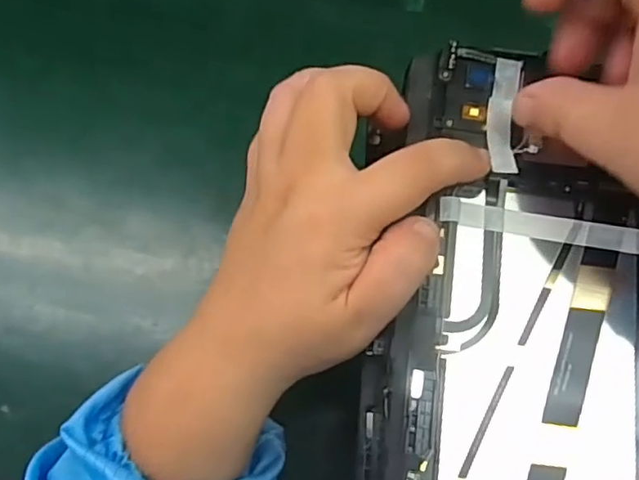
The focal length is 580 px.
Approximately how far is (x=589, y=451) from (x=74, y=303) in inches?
12.10

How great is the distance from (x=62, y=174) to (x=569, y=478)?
0.355 meters

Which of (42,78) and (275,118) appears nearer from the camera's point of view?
(275,118)

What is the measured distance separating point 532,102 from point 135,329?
26.2cm

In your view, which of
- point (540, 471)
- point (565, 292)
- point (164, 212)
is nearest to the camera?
point (540, 471)

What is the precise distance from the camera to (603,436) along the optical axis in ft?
0.646

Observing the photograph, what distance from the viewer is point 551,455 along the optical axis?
0.642 ft

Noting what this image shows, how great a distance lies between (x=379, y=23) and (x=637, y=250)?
0.258m

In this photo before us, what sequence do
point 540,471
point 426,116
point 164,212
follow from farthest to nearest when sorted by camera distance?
point 164,212
point 426,116
point 540,471

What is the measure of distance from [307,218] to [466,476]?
0.361ft

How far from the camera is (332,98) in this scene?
216mm

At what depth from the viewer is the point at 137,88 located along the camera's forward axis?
1.352ft

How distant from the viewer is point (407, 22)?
0.416 meters

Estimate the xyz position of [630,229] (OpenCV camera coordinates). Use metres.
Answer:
(0.124, -0.004, 0.226)

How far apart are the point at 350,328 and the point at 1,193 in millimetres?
285

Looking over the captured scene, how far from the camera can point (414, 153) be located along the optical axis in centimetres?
21.2

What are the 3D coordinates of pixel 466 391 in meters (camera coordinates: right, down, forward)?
(0.055, 0.056, 0.205)

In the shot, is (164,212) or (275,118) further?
(164,212)

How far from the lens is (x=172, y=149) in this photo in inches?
15.82

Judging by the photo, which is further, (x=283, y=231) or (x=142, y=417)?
(x=142, y=417)

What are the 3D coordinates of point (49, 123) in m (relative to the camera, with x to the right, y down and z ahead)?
(-0.178, -0.074, 0.409)

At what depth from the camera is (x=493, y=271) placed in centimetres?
22.2

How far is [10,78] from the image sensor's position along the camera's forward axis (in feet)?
1.378
